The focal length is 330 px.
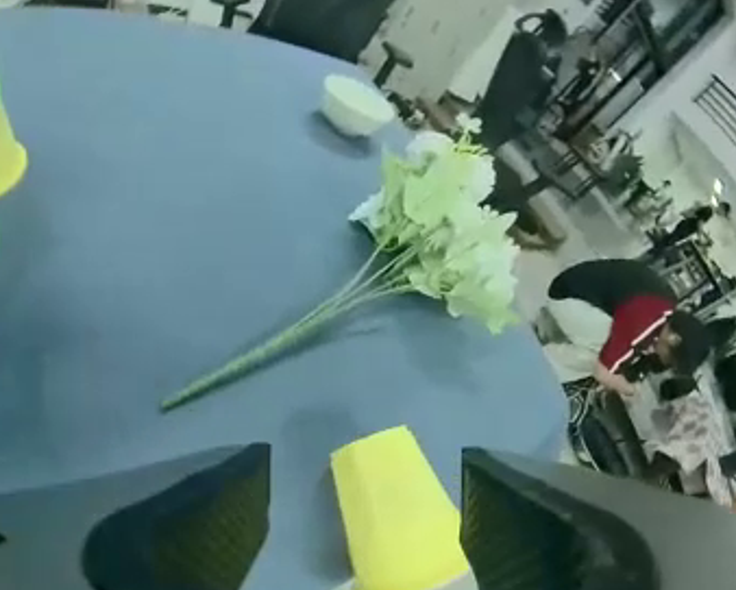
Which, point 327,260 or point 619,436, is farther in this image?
point 619,436

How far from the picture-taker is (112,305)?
0.554 ft

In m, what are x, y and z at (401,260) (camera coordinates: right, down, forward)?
(0.030, -0.031, 0.287)

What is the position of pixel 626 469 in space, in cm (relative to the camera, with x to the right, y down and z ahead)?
(131.6, 89.0, 131.4)

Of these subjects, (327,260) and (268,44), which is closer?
(327,260)

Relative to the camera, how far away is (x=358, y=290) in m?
0.274

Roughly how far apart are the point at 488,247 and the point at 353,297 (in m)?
0.116

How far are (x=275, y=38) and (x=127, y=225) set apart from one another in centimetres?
134.8

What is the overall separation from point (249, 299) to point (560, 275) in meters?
1.705

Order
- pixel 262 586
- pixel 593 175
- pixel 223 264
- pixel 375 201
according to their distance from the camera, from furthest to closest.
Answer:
pixel 593 175 > pixel 375 201 > pixel 223 264 > pixel 262 586

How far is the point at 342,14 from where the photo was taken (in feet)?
3.486

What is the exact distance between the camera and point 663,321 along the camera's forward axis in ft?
3.562

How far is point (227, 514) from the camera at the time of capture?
0.068 metres

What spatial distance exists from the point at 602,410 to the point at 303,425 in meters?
2.111

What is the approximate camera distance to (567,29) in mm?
859

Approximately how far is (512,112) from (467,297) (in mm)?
1144

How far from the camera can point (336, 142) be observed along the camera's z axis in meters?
0.387

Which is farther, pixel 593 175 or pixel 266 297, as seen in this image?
pixel 593 175

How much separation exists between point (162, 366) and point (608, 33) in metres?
5.297

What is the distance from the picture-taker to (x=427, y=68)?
257.9 cm

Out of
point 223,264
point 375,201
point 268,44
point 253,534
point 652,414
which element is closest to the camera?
point 253,534

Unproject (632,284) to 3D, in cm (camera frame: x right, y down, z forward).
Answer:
(117.5, -4.6, 123.4)

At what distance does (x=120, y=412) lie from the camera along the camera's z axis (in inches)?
5.69
